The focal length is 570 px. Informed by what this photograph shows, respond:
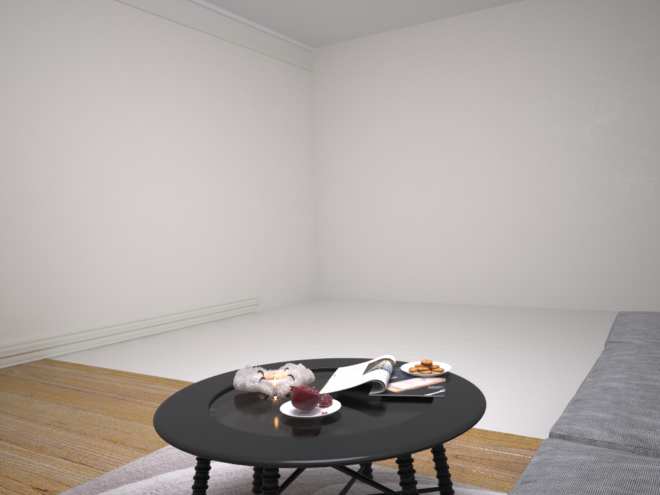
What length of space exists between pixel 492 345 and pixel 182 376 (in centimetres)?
225

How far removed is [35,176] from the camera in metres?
4.26

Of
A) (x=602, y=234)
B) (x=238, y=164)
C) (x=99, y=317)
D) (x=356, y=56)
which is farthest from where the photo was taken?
(x=356, y=56)

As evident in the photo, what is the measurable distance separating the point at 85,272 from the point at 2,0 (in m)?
2.06

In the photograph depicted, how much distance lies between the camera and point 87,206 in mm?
4635

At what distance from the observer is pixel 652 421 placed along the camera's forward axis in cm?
139

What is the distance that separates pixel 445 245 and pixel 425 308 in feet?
2.60

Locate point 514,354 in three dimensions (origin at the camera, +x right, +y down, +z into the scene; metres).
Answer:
(1.13, 0.75, 3.99)

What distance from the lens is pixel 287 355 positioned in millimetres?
4208

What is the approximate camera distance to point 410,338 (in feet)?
15.4

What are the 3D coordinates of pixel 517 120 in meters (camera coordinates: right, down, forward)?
(1.75, -1.35, 6.04)

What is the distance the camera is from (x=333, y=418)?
1.50 m

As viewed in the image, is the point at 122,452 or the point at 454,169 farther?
the point at 454,169

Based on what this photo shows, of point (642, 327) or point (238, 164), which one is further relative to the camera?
point (238, 164)

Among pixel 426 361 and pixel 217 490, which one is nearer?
pixel 426 361

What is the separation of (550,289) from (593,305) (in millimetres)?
442

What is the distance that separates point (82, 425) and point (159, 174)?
293 centimetres

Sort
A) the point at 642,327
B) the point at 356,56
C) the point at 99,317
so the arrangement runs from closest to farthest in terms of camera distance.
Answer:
the point at 642,327
the point at 99,317
the point at 356,56

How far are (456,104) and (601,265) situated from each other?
232 centimetres

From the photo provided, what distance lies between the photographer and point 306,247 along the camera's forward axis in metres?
7.22

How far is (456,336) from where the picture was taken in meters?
4.70

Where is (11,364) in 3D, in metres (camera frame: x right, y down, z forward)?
(-2.45, 0.83, 4.10)

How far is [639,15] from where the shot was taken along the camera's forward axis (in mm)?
5404
